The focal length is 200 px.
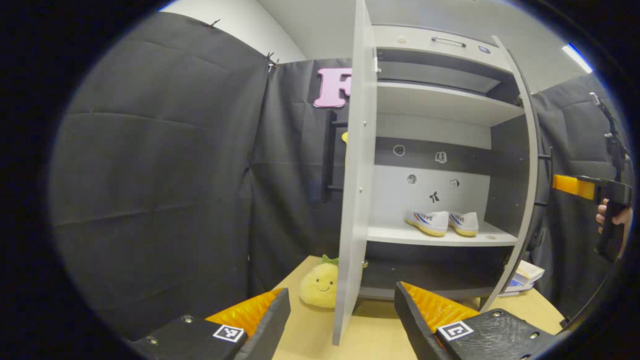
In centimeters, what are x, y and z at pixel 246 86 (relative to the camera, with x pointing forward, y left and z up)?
(102.6, 46.5, 65.2)

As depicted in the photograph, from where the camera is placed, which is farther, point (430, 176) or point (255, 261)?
point (255, 261)

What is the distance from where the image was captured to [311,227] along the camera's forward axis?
1112 millimetres

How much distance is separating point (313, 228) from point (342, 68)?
1150 millimetres

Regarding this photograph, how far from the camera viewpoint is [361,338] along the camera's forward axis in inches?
17.75

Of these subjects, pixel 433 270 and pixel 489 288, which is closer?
pixel 489 288

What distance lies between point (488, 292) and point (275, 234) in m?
1.161

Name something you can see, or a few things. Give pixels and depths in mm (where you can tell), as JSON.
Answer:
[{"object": "yellow plush toy", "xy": [319, 283], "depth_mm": 665}, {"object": "wooden table", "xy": [372, 355]}]

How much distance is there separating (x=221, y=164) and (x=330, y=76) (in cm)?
88.2

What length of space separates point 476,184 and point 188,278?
142.3 centimetres

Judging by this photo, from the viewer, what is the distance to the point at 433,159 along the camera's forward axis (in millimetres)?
687

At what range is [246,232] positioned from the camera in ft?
3.521

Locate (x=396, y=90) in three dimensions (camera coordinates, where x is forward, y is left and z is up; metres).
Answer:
(0.502, -0.220, 0.308)

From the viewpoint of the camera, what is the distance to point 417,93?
0.487 metres

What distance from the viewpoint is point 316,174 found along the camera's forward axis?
42.94 inches

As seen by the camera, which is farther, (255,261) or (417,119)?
(255,261)

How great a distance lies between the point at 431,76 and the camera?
1.893ft

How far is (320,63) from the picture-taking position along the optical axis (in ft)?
3.627
